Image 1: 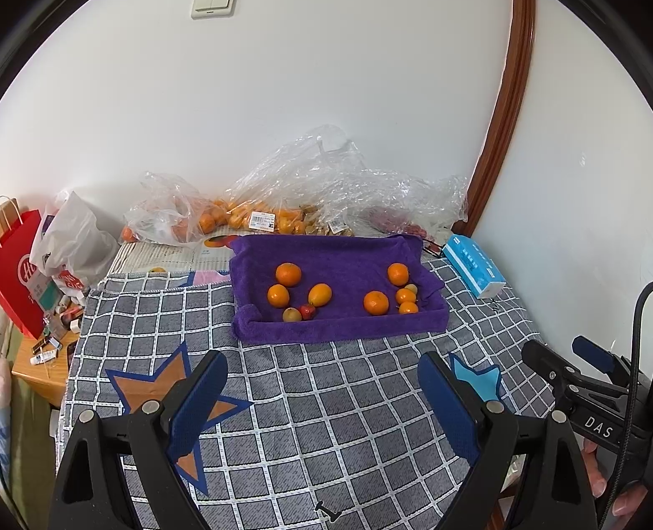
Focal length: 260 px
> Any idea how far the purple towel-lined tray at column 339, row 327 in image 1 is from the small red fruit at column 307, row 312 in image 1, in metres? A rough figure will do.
0.05
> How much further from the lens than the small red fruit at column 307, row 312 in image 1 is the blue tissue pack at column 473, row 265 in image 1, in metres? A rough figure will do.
0.13
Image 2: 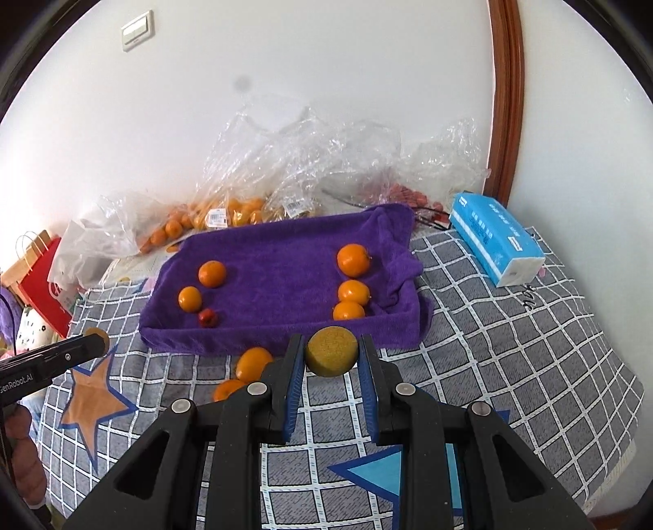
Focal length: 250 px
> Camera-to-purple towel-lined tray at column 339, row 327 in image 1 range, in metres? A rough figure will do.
0.34
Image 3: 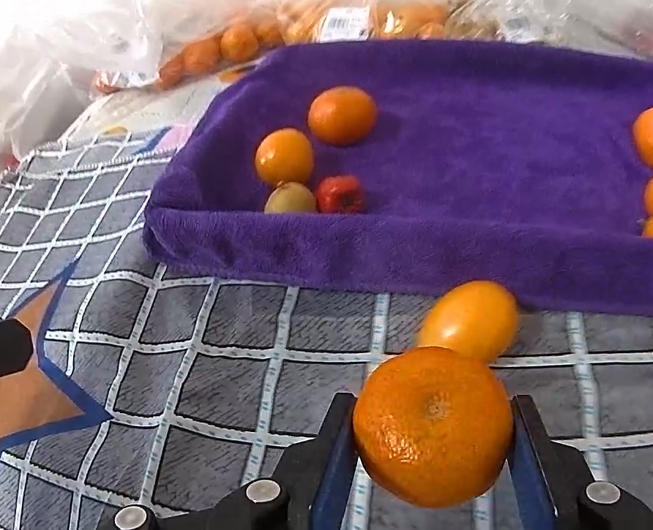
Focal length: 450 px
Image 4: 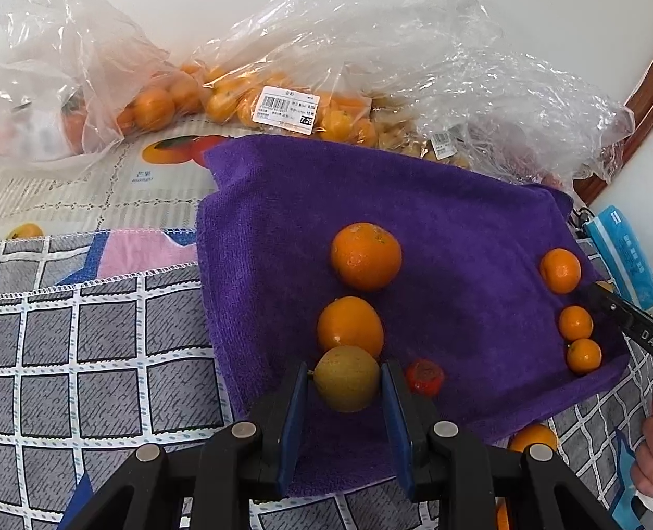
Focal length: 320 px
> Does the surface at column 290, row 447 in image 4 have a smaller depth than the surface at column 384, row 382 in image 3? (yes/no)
Yes
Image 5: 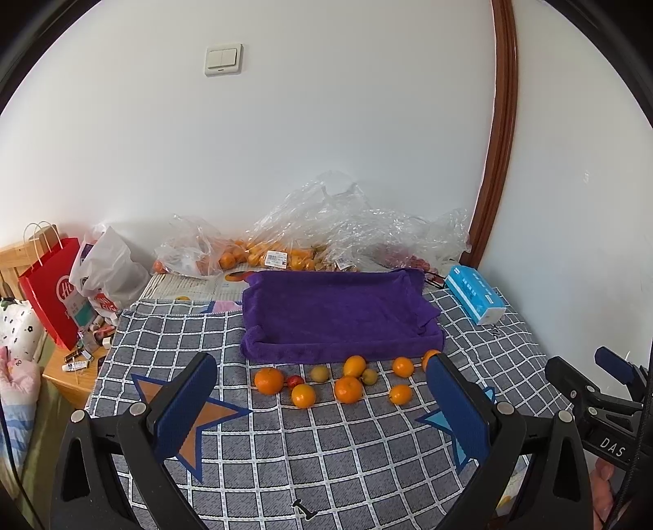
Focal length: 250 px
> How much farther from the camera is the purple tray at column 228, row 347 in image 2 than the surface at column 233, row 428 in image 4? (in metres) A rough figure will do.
0.17
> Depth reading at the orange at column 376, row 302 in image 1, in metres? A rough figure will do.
0.39
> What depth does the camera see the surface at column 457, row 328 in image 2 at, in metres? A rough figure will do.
0.24
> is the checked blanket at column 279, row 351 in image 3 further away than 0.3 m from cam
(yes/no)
No
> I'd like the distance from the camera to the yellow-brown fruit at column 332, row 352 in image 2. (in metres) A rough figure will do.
0.10
